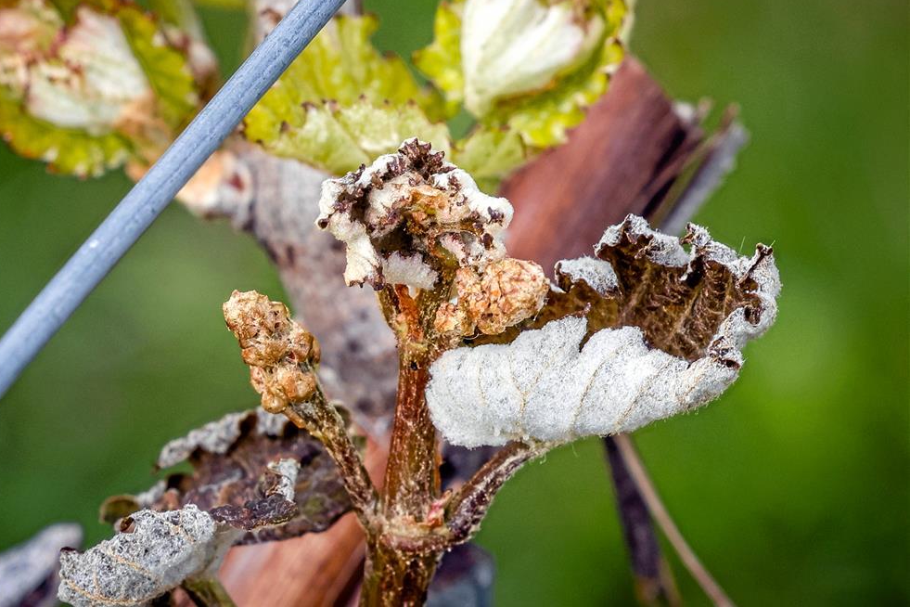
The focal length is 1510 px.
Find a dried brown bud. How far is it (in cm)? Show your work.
Position in the image: (412, 219)
Endpoints: (319, 213), (509, 221)
Size in the image = √((509 − 319)² + (221 − 213)²) = 190 px
Actual size ≈ 1.2 cm
Distance from the camera = focal length × actual size / size in the image = 1510 × 1.2 / 190 = 9.5 cm
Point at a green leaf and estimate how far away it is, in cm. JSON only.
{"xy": [531, 39], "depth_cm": 12.3}
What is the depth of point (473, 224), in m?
0.091
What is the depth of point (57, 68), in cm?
13.1
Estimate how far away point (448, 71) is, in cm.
13.0
